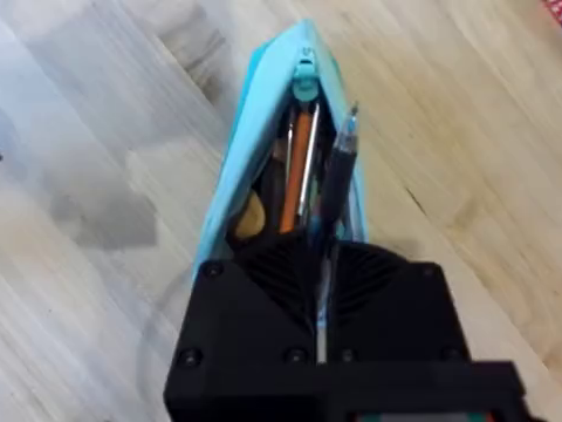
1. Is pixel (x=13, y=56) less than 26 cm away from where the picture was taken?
no
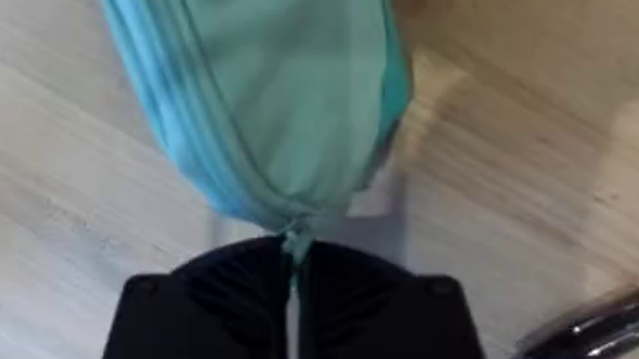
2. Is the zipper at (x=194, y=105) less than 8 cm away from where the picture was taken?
no
